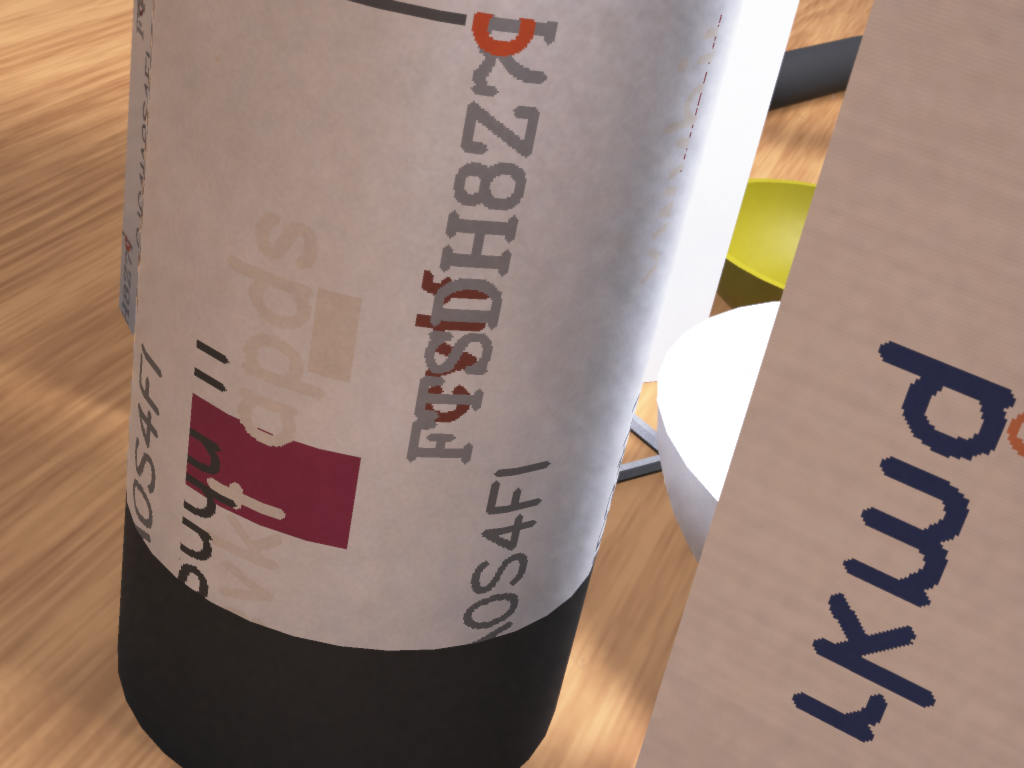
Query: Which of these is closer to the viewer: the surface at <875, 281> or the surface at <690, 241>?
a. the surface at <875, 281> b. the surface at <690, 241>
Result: a
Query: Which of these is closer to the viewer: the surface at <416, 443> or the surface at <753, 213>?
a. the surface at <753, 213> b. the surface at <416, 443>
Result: b
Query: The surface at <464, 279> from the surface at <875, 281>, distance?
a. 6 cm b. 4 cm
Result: a
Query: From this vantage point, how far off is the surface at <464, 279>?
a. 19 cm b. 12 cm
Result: a
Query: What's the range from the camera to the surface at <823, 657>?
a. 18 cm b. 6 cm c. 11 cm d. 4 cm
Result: a
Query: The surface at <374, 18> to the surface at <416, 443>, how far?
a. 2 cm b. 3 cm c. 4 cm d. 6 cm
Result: d
